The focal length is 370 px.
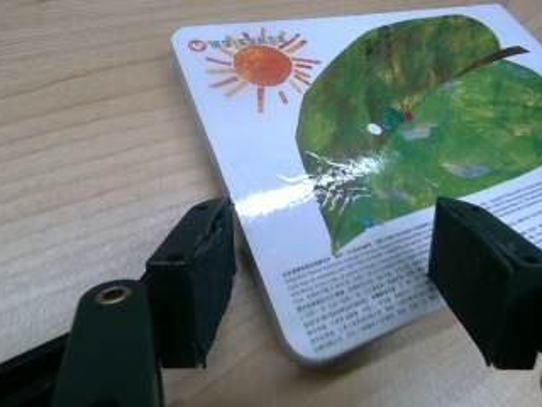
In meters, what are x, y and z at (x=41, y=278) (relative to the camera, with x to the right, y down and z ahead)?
(-0.060, 0.020, 0.100)

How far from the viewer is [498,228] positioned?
73 mm

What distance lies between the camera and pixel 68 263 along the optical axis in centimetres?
10.4

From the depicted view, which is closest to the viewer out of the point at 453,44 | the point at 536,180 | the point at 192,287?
the point at 192,287

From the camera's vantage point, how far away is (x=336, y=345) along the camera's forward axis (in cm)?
9.4

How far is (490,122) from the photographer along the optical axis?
14.2 centimetres

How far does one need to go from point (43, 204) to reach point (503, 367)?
0.123 meters

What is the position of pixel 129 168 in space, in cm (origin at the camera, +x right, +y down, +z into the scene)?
(-4.5, -1.1, 12.2)

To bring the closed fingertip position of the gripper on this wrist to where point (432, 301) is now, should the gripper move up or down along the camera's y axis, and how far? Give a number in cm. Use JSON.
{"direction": "down", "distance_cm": 1.8}

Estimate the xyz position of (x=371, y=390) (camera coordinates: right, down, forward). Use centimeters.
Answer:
(2.8, 5.1, 9.8)

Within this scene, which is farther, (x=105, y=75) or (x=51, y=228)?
(x=105, y=75)

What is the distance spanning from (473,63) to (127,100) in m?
0.150

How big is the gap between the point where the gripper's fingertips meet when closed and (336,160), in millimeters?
21

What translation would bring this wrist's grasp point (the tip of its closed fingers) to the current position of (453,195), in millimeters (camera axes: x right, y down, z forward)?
(40, -10, 1)

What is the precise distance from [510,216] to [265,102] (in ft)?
0.290

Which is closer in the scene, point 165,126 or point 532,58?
point 165,126

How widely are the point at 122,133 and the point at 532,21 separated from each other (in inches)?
10.15

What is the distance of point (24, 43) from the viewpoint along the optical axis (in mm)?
142

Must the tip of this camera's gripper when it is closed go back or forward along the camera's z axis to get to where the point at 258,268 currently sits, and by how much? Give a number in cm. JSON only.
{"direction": "back", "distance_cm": 2.1}

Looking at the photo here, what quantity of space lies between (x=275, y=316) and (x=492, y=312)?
0.050 meters

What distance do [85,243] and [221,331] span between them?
0.046 meters

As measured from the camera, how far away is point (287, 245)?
0.312 ft

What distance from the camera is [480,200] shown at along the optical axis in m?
0.114

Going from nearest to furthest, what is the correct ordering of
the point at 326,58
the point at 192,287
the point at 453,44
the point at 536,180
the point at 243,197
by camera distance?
1. the point at 192,287
2. the point at 243,197
3. the point at 536,180
4. the point at 326,58
5. the point at 453,44

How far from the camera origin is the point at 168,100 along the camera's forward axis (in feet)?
0.457

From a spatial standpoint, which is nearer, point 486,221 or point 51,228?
point 486,221

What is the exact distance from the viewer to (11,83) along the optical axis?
0.131 metres
